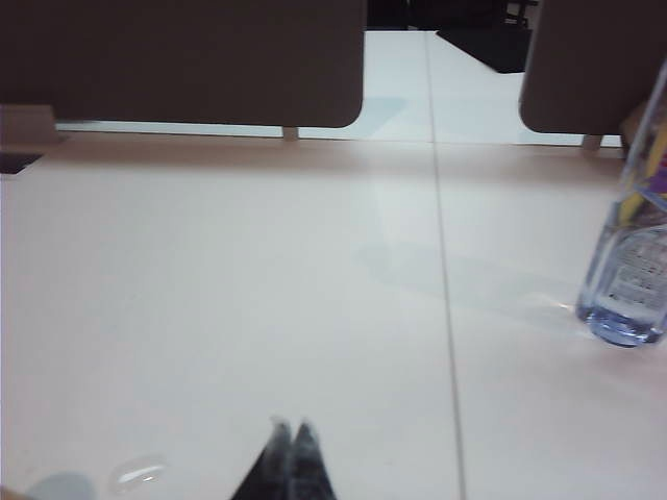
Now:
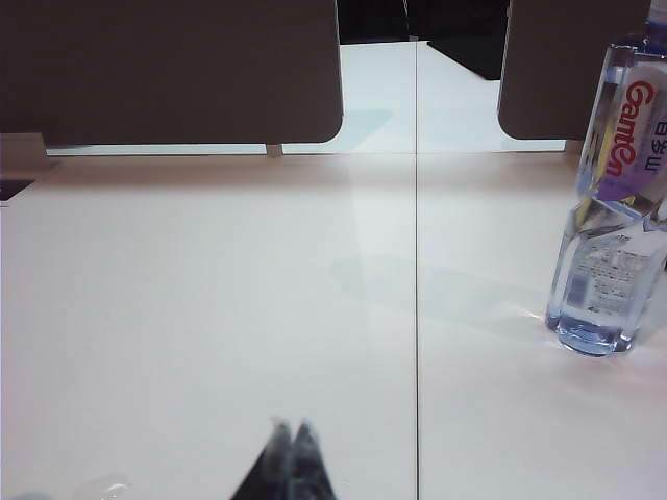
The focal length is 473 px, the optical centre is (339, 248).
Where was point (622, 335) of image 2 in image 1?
[653, 328]
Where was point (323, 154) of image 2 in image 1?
[340, 140]
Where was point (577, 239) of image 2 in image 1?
[619, 232]
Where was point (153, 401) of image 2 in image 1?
[186, 380]
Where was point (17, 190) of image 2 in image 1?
[25, 164]
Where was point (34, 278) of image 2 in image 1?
[52, 253]
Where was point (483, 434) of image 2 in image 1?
[522, 421]
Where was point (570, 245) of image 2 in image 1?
[611, 238]
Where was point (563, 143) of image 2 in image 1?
[580, 138]
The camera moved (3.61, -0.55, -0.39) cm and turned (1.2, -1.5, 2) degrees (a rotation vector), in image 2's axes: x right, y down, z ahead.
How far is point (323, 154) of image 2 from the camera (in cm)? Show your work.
In image 1: (340, 140)
Lens distortion: small
With the camera's turn undone = (340, 140) rotated by (-1.2, 1.5, -2) degrees = (349, 150)
Parallax in x = 349 - 323 = 26 px
Pixels from centre = 349 - 339 = 10 px
Depth = (focal length * move right - pixels from centre * move ahead) / parallax = (473 * 3.61 - 10 * (-0.39)) / 26 = (1707.53 - (-3.9)) / 26 = 1711.43 / 26 = 65.8 cm
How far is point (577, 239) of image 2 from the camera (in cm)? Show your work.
In image 1: (619, 232)
Lens distortion: small
With the camera's turn undone = (619, 232) rotated by (-1.2, 1.5, -2) degrees = (635, 232)
Parallax in x = 635 - 577 = 58 px
Pixels from centre = 635 - 339 = 296 px
Depth = (focal length * move right - pixels from centre * move ahead) / parallax = (473 * 3.61 - 296 * (-0.39)) / 58 = (1707.53 - (-115.44)) / 58 = 1822.97 / 58 = 31.4 cm
